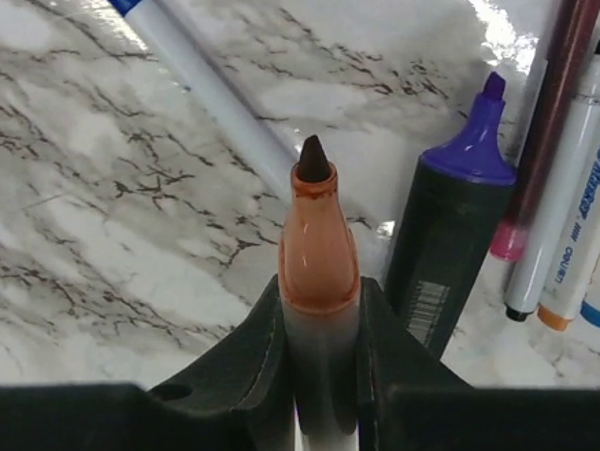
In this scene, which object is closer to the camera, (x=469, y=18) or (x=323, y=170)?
(x=323, y=170)

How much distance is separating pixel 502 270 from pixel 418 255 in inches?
1.32

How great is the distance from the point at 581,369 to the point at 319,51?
14.0 cm

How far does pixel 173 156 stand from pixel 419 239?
3.07 inches

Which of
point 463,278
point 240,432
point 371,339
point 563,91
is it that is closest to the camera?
point 240,432

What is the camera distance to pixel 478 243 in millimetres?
147

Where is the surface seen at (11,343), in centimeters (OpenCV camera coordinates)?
(-10.8, 4.4, 21.3)

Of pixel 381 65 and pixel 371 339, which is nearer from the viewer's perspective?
pixel 371 339

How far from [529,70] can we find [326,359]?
0.094m

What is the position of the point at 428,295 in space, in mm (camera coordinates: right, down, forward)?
(39, 21, 159)

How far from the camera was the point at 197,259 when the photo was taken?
0.600ft

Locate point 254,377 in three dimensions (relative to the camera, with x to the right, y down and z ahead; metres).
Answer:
(-0.007, 0.023, 0.084)

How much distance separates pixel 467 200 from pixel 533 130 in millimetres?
26

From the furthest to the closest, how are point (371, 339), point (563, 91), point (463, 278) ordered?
point (463, 278)
point (563, 91)
point (371, 339)

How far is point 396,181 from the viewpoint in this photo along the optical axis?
15.9 cm

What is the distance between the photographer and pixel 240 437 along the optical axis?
71mm

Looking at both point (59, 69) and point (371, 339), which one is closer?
point (371, 339)

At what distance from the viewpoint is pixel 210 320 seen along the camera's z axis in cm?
19.4

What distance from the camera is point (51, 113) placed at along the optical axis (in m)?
0.166

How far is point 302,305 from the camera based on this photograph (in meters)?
0.098

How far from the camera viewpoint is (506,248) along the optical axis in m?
0.154

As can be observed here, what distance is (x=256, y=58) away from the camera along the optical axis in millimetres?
149
